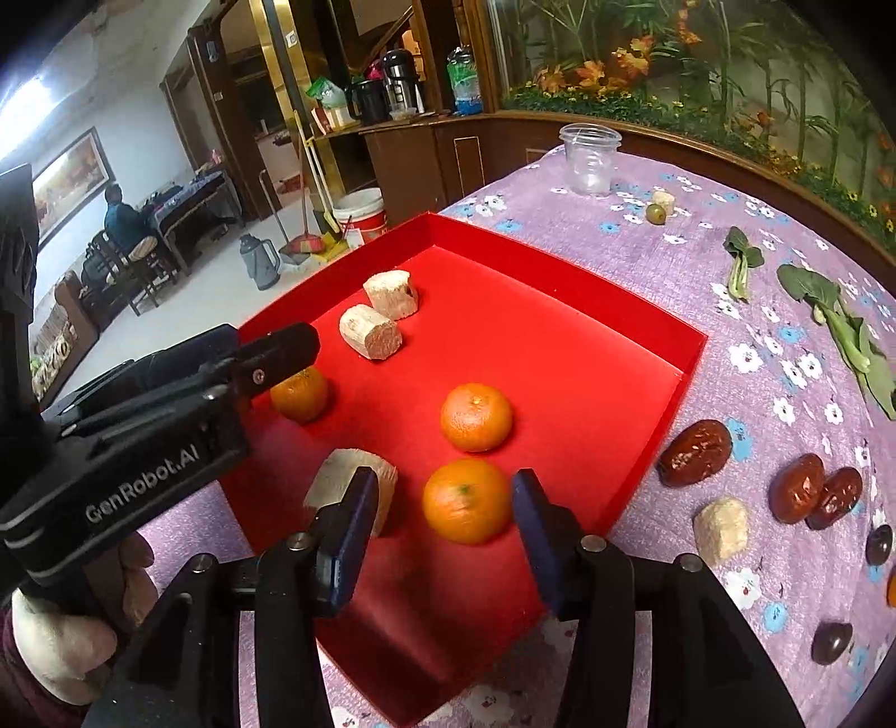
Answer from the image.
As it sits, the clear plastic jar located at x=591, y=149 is 0.081 m tall.
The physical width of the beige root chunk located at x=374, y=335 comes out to 0.026 m.
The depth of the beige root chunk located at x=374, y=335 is 0.195 m.
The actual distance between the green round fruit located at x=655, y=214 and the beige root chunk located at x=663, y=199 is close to 0.048 m.
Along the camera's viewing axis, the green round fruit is 0.285 m out.
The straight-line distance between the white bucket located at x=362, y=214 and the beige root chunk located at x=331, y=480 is 1.815 m.
